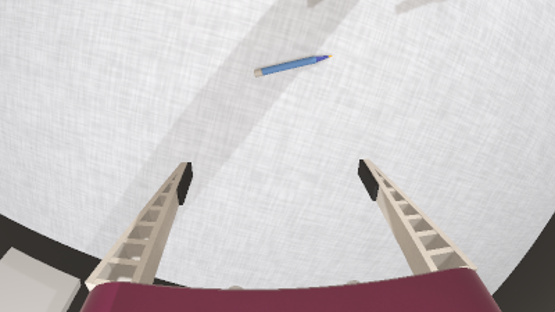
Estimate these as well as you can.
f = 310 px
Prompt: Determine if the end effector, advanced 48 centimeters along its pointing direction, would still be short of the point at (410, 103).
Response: No

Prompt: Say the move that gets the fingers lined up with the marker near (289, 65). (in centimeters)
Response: 3.5 centimeters to the right; 0.8 centimeters up

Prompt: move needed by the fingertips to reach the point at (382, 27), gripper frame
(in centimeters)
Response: 17.5 centimeters to the right; 7.2 centimeters up; 29.2 centimeters forward

